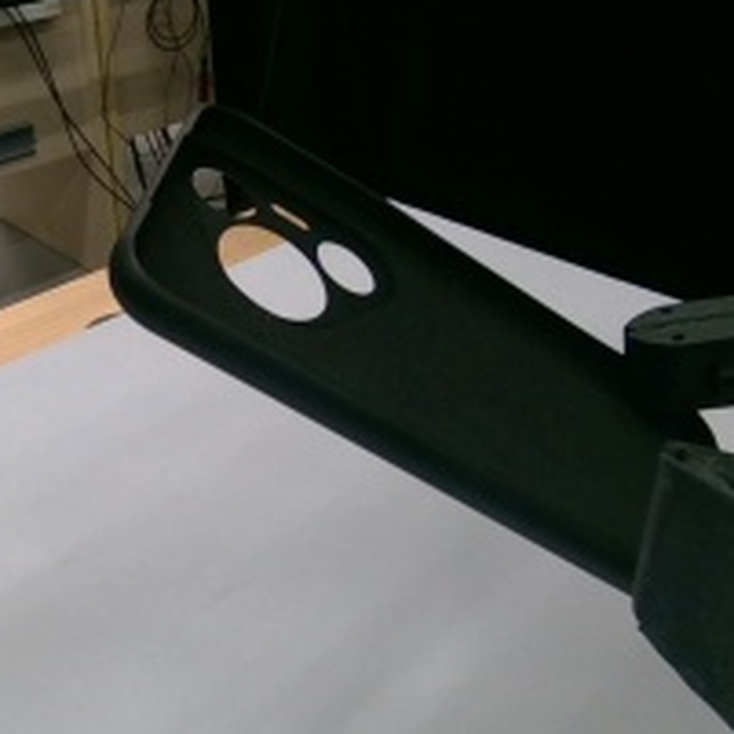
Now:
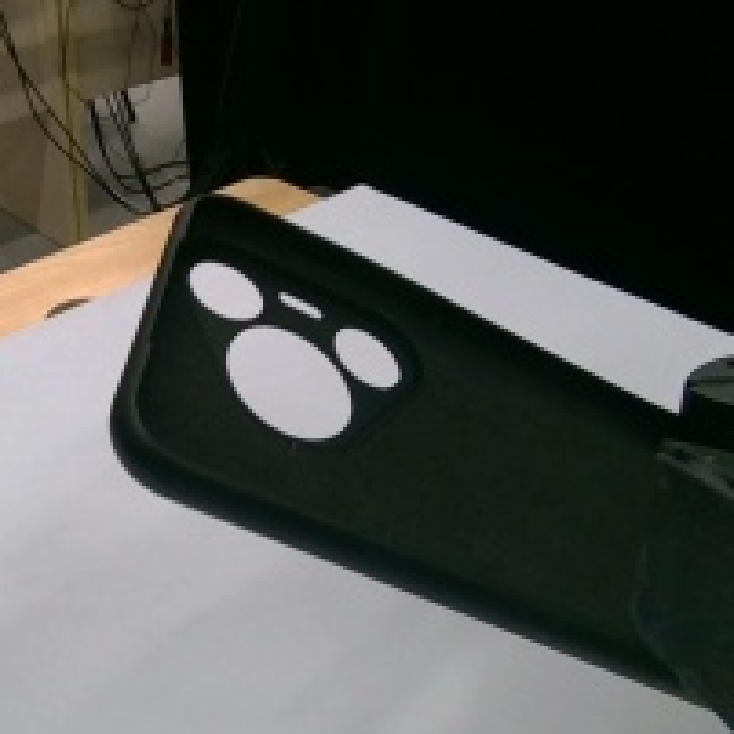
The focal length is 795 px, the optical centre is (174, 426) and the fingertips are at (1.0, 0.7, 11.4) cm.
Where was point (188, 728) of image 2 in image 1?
[205, 694]
